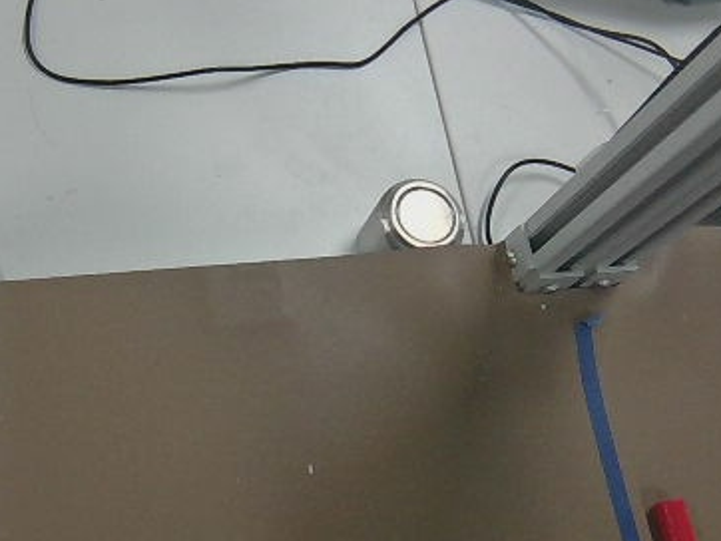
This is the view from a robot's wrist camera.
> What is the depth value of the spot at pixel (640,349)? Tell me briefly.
The spot at pixel (640,349) sits about 52.0 cm away.
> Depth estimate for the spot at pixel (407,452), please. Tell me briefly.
Close to 45.8 cm.
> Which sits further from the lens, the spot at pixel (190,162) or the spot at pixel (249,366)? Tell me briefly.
I think the spot at pixel (190,162).
